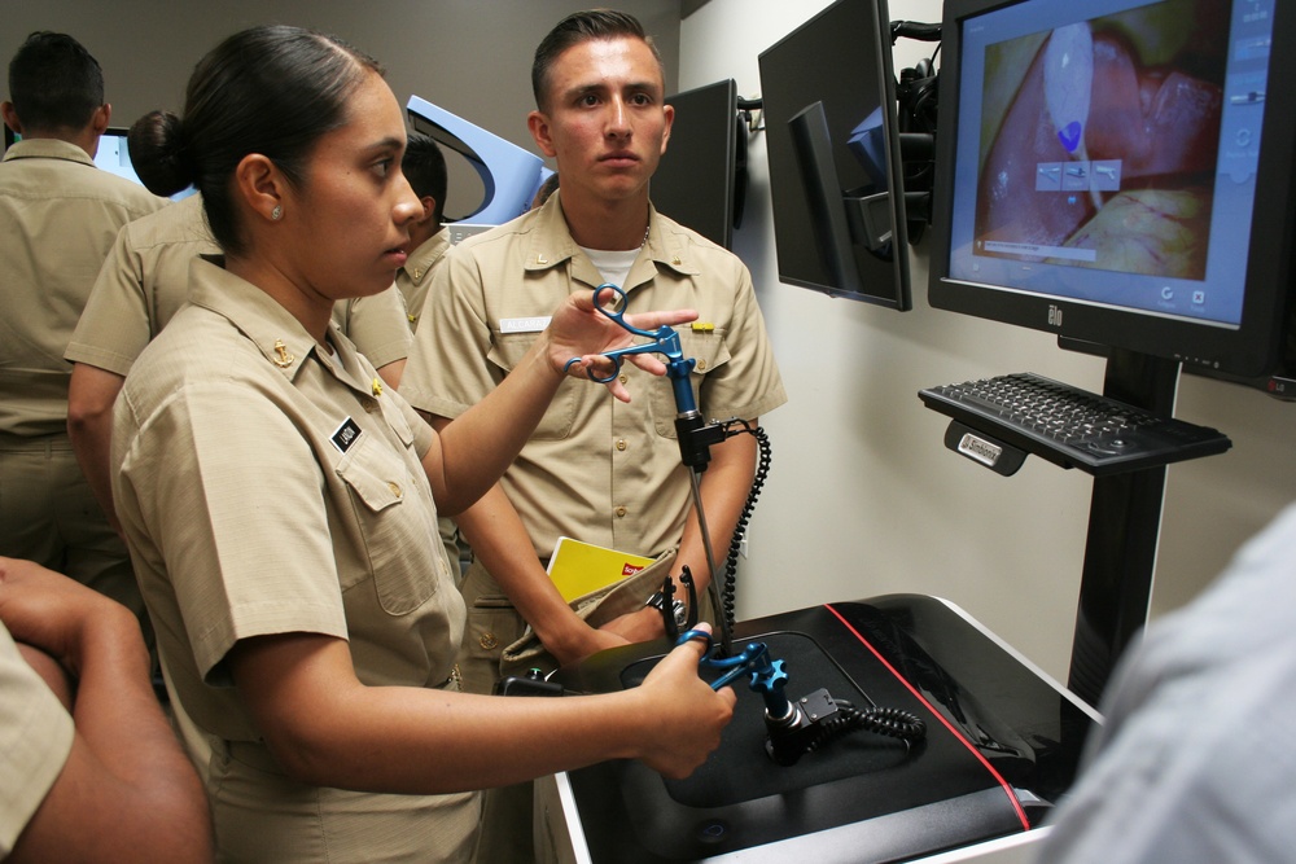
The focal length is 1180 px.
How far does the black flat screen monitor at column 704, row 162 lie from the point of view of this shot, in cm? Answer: 234.5cm or so.
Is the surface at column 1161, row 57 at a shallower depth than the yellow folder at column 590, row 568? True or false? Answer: true
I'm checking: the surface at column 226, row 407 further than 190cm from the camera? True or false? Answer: false
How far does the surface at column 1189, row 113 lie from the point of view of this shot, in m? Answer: Roughly 0.933m from the viewpoint.
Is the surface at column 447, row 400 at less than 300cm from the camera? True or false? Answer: true
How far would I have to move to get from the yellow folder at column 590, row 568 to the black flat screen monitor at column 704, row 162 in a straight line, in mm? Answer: Looks like 1083mm.
